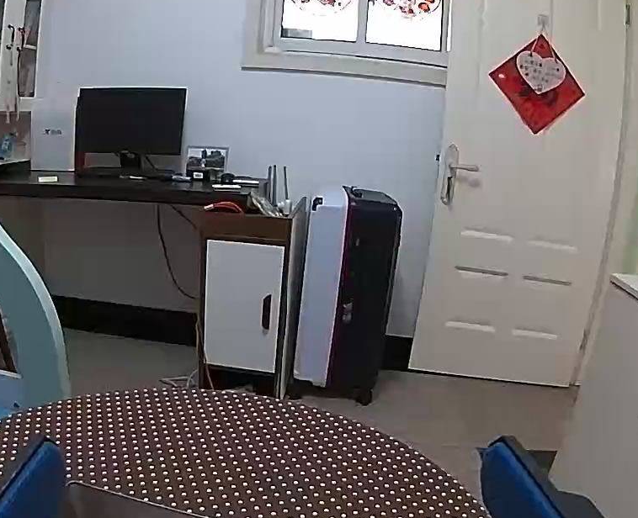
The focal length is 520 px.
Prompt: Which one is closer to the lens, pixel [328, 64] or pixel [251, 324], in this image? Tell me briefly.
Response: I'd say pixel [251, 324].

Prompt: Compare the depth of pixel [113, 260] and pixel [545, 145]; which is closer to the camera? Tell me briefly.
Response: I'd say pixel [545, 145].

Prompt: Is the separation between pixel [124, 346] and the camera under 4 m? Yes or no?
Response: Yes

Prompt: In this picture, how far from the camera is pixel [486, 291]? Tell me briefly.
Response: That's 2.18 m.

